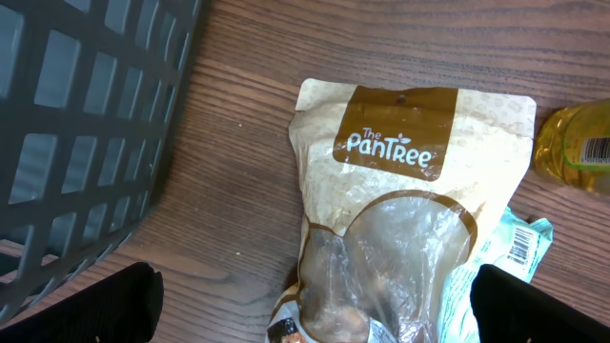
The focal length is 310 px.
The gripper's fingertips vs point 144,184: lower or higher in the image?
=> Lower.
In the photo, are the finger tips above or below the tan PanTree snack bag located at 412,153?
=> Below.
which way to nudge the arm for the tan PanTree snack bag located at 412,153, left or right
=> Right.
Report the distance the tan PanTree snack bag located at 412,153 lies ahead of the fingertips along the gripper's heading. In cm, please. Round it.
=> About 11 centimetres.
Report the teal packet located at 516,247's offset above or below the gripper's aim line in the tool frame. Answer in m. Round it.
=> 0.07 metres down.
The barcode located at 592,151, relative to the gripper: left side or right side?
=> Right.
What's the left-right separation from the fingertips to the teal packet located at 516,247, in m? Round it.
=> 0.15 metres to the right.
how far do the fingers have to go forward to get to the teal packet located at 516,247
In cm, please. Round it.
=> About 10 centimetres.
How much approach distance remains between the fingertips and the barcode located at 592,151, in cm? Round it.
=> About 10 centimetres.
